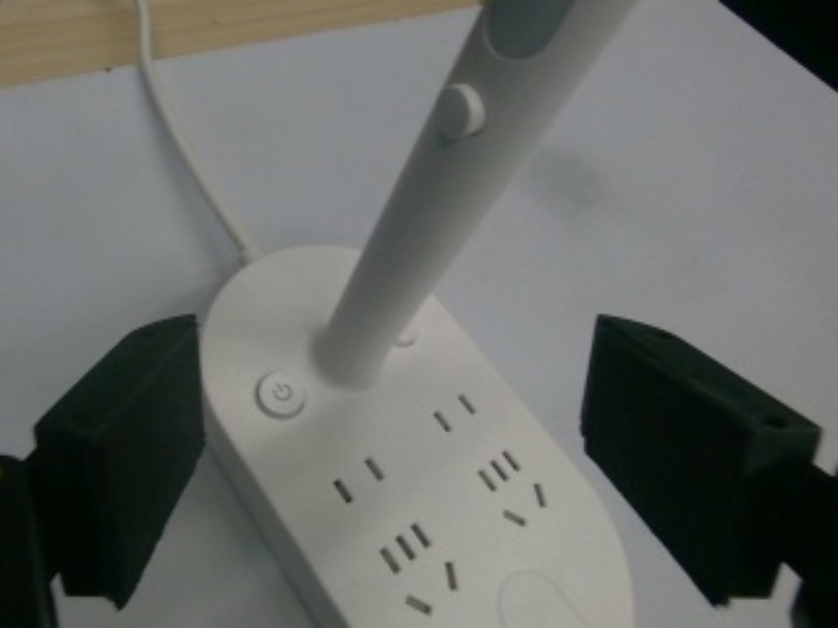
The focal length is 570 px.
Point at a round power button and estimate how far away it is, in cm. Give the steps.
Location: (284, 396)
Edges: (257, 395), (305, 395)
Span in the image = 305 - 257 = 48 px
Actual span ≈ 1.5 cm
Distance from the camera = focal length * actual span / span in the image = 570 * 1.5 / 48 = 17.8 cm
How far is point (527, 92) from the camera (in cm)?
9.7
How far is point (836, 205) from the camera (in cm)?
40.6
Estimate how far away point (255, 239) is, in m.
0.255
